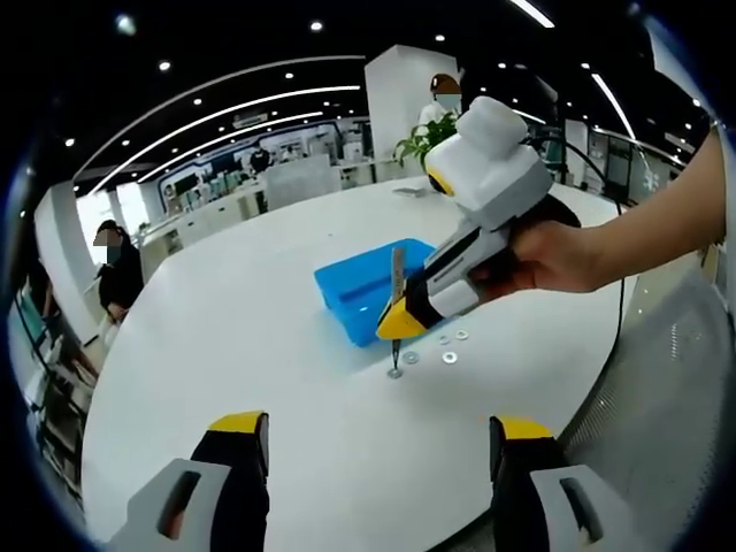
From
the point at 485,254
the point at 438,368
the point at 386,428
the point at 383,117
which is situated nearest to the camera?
the point at 485,254

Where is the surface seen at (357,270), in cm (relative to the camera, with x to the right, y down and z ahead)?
(-3.6, -3.8, 35.2)

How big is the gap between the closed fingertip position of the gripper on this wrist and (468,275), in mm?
96

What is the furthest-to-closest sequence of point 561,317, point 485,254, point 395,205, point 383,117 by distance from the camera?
point 383,117 → point 395,205 → point 561,317 → point 485,254

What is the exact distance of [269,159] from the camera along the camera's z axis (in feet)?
12.050

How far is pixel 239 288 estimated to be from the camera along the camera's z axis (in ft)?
1.408

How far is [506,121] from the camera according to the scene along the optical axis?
0.322ft

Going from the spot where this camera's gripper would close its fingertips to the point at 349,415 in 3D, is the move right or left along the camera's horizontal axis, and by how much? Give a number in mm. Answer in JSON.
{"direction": "left", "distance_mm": 34}

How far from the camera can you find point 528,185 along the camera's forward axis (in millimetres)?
115

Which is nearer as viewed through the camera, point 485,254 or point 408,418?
point 485,254

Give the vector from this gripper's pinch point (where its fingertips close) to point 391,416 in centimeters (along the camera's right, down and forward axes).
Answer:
(0.6, 5.1, 8.7)

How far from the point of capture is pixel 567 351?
0.224 meters

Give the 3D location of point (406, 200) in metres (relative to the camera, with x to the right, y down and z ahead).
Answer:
(0.085, -0.327, 0.779)

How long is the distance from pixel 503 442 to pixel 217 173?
17.217 feet

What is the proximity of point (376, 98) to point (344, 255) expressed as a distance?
301.3 cm

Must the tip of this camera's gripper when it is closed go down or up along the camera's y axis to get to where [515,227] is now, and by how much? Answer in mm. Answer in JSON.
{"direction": "up", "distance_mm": 104}

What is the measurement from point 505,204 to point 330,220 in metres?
0.631

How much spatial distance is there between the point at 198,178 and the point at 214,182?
1.234 ft

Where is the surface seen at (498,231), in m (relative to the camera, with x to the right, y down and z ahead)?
(0.073, -0.041, 0.135)

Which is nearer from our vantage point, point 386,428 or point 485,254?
point 485,254

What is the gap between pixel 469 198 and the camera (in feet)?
0.423

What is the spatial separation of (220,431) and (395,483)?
5.64 inches

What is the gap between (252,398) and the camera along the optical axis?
0.227 meters

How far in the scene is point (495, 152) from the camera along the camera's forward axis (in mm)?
112

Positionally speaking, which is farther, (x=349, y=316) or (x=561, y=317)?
(x=561, y=317)

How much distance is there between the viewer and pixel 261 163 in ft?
11.977

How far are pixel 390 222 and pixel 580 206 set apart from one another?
86.1 centimetres
